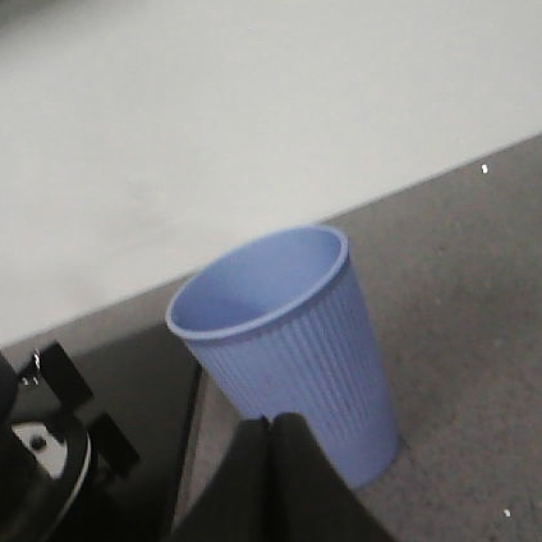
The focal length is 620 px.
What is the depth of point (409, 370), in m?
0.342
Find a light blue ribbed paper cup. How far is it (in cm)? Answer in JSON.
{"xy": [272, 318], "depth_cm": 22.7}
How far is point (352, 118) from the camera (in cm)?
55.5
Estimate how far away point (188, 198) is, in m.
0.585
